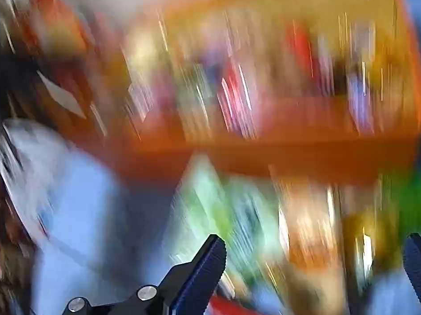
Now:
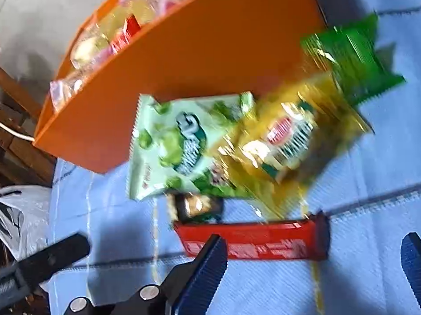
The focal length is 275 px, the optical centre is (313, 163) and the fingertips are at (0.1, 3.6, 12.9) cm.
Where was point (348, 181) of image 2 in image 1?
[377, 311]
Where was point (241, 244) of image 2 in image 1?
out of view
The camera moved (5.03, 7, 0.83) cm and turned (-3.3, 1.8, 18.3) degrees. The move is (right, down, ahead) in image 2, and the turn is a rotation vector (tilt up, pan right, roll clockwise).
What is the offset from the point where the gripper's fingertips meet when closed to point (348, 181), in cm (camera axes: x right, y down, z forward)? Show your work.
Match in image 1: (377, 311)
Lens distortion: too large to triangulate
Depth ~ 18.6 cm
Right of the camera = (x - centre x) * depth / focal length = (348 - 313) * 18.6 / 275 = 2.4 cm
Down from the camera = (y - centre y) * depth / focal length = (181 - 163) * 18.6 / 275 = 1.2 cm
Offset = (right, down, depth) - fingertips = (2.4, 1.2, 18.6) - (0.1, 3.6, 12.9) = (2.3, -2.4, 5.7) cm
Between the fingers? no
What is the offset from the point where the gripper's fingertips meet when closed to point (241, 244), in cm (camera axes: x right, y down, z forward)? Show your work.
Match in image 1: out of view, so can't triangulate
Depth ~ 17.5 cm
Right of the camera ~ -4.9 cm
Down from the camera ~ 5.5 cm
Offset = (right, down, depth) - fingertips = (-4.9, 5.5, 17.5) - (0.1, 3.6, 12.9) = (-5.0, 1.9, 4.6) cm
Between the fingers? no
